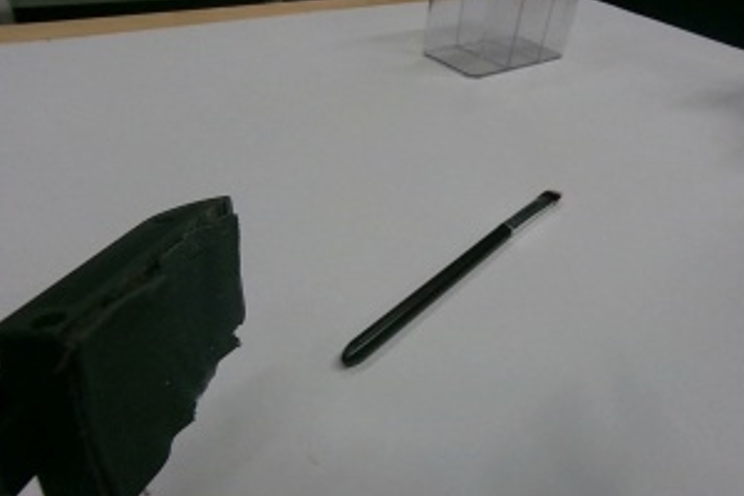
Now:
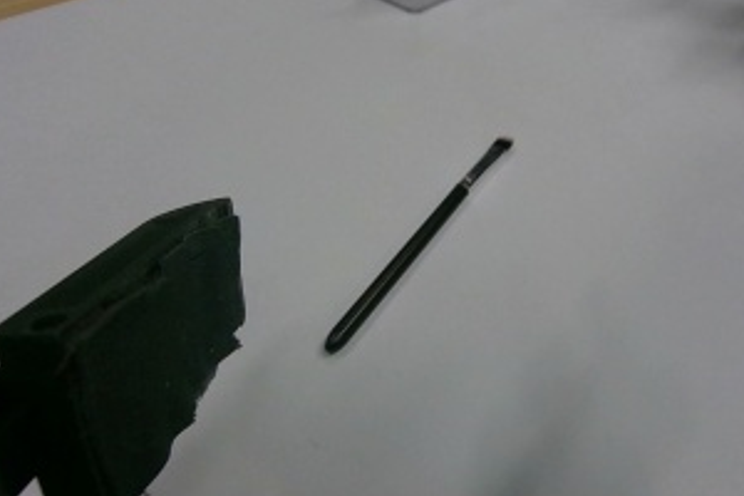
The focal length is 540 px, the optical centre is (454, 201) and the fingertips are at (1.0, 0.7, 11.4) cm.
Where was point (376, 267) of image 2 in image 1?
[405, 290]
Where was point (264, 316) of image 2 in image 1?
[280, 322]
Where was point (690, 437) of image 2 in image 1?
out of view
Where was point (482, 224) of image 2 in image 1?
[522, 263]
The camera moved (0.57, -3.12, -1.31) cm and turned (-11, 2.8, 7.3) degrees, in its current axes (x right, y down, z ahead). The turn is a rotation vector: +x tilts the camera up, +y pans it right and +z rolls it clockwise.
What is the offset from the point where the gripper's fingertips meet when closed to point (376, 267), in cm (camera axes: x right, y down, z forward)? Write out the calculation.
In image 1: (405, 290)
Lens distortion: small
With the camera's turn undone = (405, 290) rotated by (11, -2.8, -7.3) degrees = (384, 193)
Shift in y = 193 - 267 = -74 px
Pixels from centre = 193 - 201 = -8 px
Depth = (focal length * move down - pixels from centre * move ahead) / shift = (540 * (-3.12) - (-8) * (-1.31)) / (-74) = (-1684.8 - 10.48) / (-74) = -1695.28 / (-74) = 22.9 cm
Right of the camera = (x - centre x) * depth / focal length = (376 - 454) * 22.9 / 540 = -3.3 cm
Down from the camera = (y - centre y) * depth / focal length = (267 - 201) * 22.9 / 540 = 2.8 cm
From the fingertips = (right, down, depth) - fingertips = (-3.3, 2.8, 22.9) - (1.0, 0.7, 11.4) = (-4.3, 2.1, 11.5) cm
Would closing now pinch that exact spot? no
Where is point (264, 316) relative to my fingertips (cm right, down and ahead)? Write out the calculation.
In image 1: (280, 322)
Lens distortion: small
With the camera's turn undone = (280, 322) rotated by (11, -2.8, -7.3) degrees = (266, 240)
Shift in y = 240 - 316 = -76 px
Pixels from centre = 240 - 201 = 39 px
Depth = (focal length * move down - pixels from centre * move ahead) / shift = (540 * (-3.12) - 39 * (-1.31)) / (-76) = (-1684.8 - (-51.09)) / (-76) = -1633.71 / (-76) = 21.5 cm
Right of the camera = (x - centre x) * depth / focal length = (264 - 454) * 21.5 / 540 = -7.6 cm
Down from the camera = (y - centre y) * depth / focal length = (316 - 201) * 21.5 / 540 = 4.6 cm
From the fingertips = (right, down, depth) - fingertips = (-7.6, 4.6, 21.5) - (1.0, 0.7, 11.4) = (-8.6, 3.9, 10.1) cm
Would closing now pinch that exact spot? no
